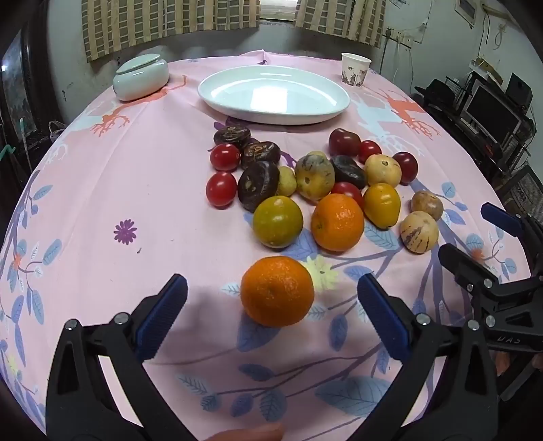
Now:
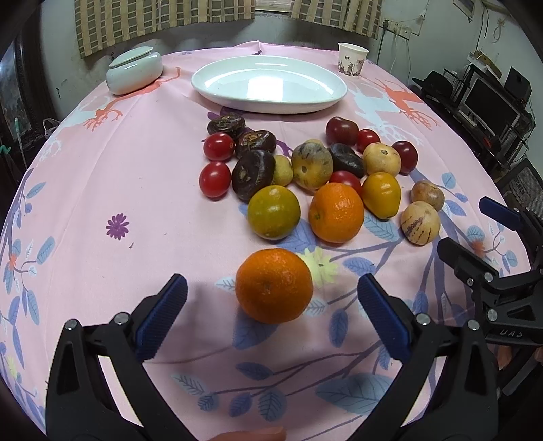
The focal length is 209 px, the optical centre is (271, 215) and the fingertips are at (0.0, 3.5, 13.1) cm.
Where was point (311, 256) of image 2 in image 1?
[313, 264]
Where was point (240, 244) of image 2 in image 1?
[245, 251]
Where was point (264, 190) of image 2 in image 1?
[269, 201]
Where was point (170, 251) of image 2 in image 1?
[177, 257]
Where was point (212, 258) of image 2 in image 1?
[218, 264]
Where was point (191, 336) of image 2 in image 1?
[195, 338]
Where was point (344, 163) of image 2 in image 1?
[346, 175]
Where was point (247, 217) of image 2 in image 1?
[252, 226]
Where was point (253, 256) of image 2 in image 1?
[257, 263]
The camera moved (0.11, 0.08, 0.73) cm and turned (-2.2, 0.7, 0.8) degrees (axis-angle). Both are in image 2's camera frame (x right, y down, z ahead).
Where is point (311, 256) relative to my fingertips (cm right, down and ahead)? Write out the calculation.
In image 1: (313, 264)
Lens distortion: small
Corrected for the turn = (313, 264) rotated by (2.2, -0.7, -0.8) degrees = (311, 255)
Disparity in y = 255 - 256 = -1 px, too small to triangulate
Depth: about 15.4 cm
Right of the camera: about 3.1 cm
Down from the camera: about 3.2 cm
Offset = (right, down, depth) - fingertips = (3.1, 3.2, 15.4) - (0.0, 3.5, 13.1) = (3.1, -0.3, 2.3) cm
Between the fingers? no
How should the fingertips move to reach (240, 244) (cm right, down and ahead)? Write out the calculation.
In image 1: (245, 251)
Lens distortion: small
Corrected for the turn = (245, 251) rotated by (2.2, -0.7, -0.8) degrees = (243, 243)
Disparity in x = 243 - 240 = 3 px, too small to triangulate
Depth: about 15.7 cm
Right of the camera = (x - centre x) * depth / focal length = (240 - 271) * 15.7 / 209 = -2.3 cm
Down from the camera = (y - centre y) * depth / focal length = (244 - 215) * 15.7 / 209 = 2.2 cm
Offset = (right, down, depth) - fingertips = (-2.3, 2.2, 15.7) - (0.0, 3.5, 13.1) = (-2.3, -1.3, 2.6) cm
Between the fingers? no
